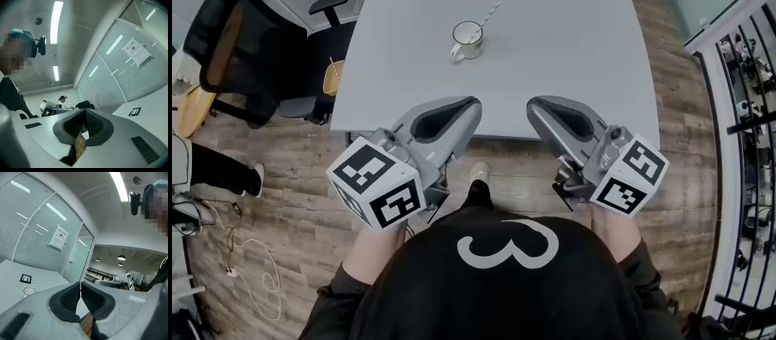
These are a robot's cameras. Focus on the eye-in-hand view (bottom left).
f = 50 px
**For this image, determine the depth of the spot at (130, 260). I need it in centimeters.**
410.3 cm.

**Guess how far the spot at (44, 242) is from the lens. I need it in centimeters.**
86.0 cm.

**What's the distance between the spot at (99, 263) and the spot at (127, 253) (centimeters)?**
286.3 cm.

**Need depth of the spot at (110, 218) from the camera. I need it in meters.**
2.083 m.

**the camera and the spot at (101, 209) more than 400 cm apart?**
No.

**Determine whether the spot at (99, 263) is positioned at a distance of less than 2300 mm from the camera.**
No.

